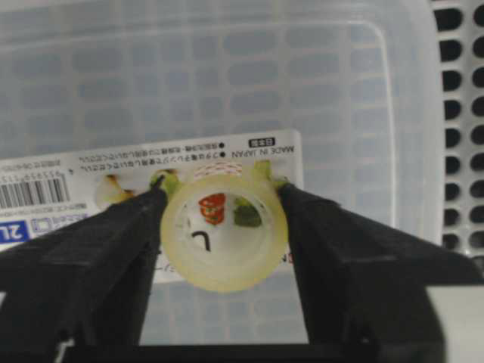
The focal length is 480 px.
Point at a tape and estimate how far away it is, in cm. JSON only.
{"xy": [224, 223], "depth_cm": 17.4}
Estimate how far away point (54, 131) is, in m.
0.165
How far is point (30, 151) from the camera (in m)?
0.168
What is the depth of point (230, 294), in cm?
18.5
